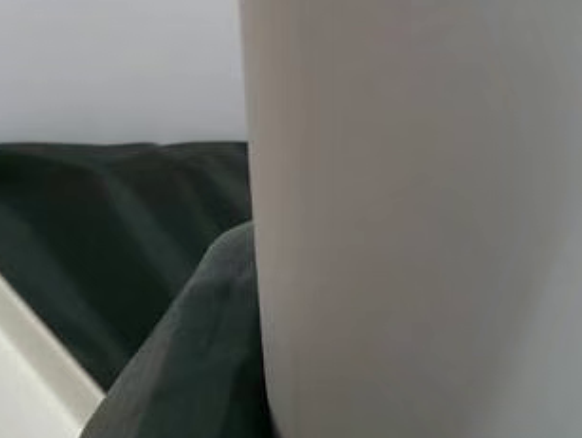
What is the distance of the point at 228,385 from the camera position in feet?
0.203

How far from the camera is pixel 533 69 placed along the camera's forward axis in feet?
0.161

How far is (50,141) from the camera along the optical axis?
1.982 ft

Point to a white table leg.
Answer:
(465,222)

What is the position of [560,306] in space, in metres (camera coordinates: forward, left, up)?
(0.051, -0.019, -0.006)

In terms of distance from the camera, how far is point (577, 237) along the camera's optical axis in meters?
0.051

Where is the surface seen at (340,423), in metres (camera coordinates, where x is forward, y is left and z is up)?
(0.057, -0.004, -0.015)

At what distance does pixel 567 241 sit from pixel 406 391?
0.015 m

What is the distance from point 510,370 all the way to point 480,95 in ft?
0.062

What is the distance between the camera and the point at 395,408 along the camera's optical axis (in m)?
0.055

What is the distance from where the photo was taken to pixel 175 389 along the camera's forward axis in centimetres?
6.1

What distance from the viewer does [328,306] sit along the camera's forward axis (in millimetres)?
55

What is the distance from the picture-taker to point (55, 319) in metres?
0.526
